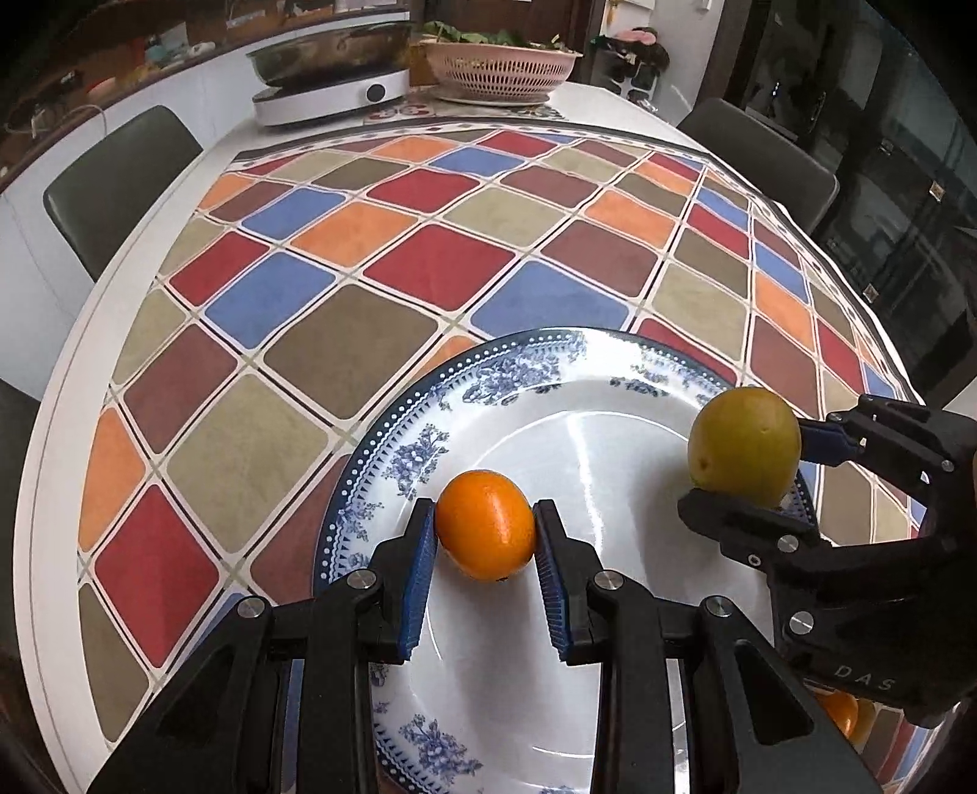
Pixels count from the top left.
Is the small orange fruit at [483, 517] too wide for the robot's fingers, which open to 10 mm? Answer yes or no.
Yes.

The small orange fruit at [483, 517] needs to end up where the blue-and-white patterned plate at [585, 417] is; how far left/right, up/down and forward/back should it go by the camera's axes?
Right 43 mm, up 28 mm and forward 52 mm.

